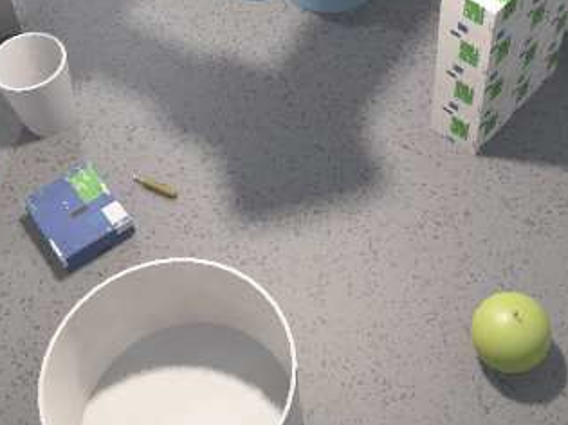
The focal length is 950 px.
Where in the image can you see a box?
(78,217)

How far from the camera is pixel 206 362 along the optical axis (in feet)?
2.890

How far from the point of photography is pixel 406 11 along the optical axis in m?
1.097

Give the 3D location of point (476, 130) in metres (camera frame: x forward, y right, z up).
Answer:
(0.947, 0.194, 0.082)

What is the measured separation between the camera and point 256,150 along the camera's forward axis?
39.64 inches

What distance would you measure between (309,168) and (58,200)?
253 mm

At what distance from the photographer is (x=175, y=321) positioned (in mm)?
898

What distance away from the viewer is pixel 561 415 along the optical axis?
0.834 meters

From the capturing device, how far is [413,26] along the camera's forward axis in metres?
1.084

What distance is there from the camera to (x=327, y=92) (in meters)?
1.041

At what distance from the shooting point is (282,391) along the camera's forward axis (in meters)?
0.861

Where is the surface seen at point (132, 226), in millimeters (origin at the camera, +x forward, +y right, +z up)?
(950, -149, -13)
